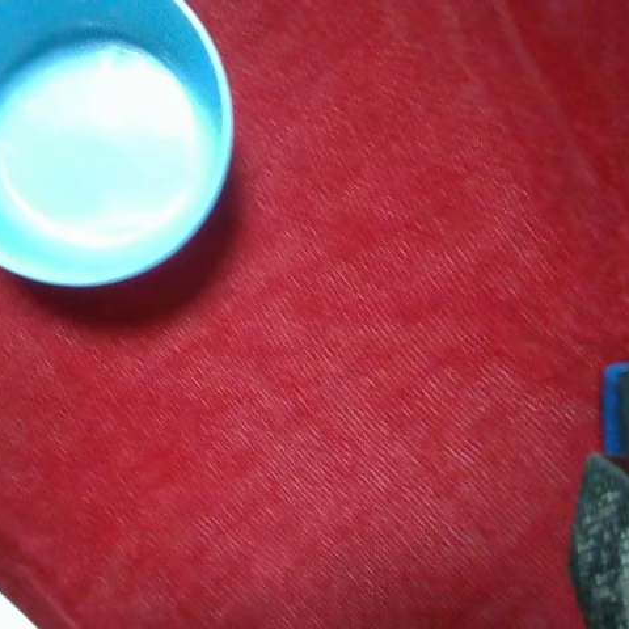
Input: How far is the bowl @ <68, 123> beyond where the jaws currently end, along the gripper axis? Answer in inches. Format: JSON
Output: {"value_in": 9.2}
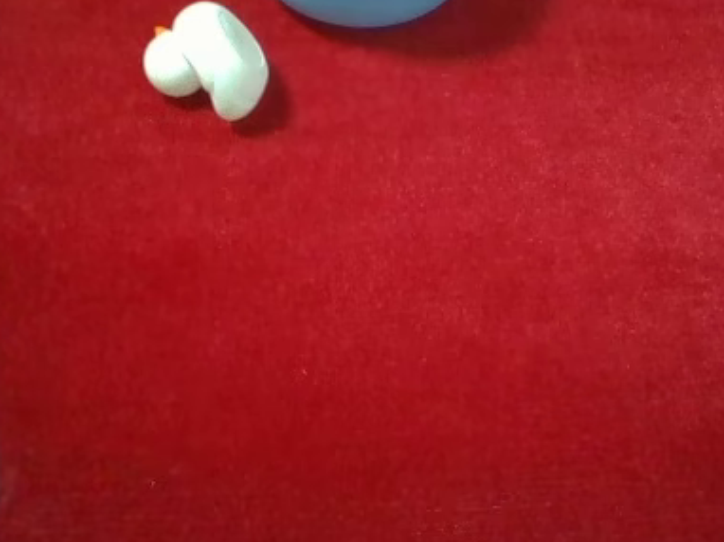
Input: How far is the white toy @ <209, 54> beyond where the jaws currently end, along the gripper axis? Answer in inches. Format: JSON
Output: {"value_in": 13.5}
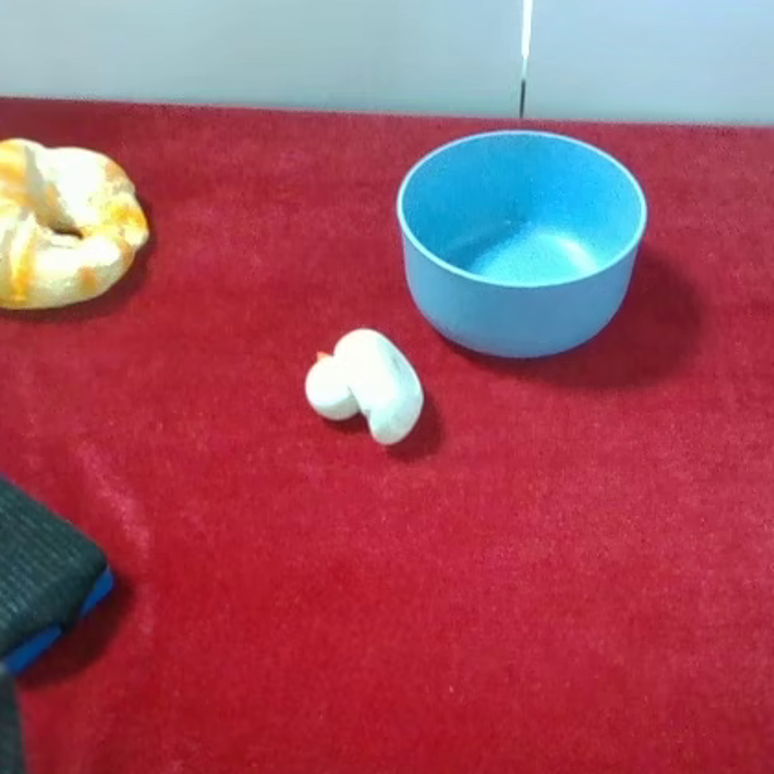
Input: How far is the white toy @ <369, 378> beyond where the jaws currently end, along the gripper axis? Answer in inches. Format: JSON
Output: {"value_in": 13.9}
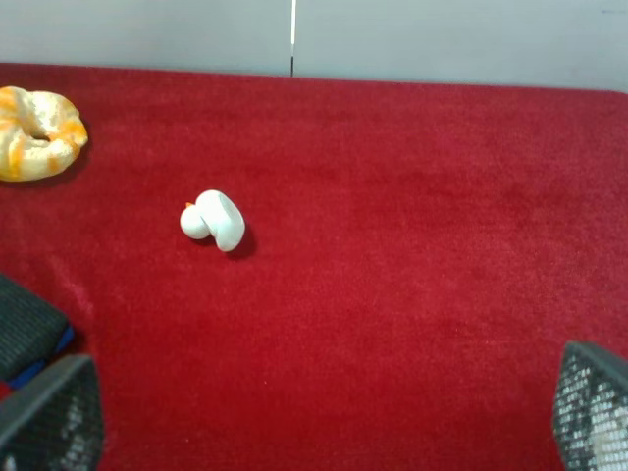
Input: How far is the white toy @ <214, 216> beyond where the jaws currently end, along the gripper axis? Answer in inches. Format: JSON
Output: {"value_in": 13.5}
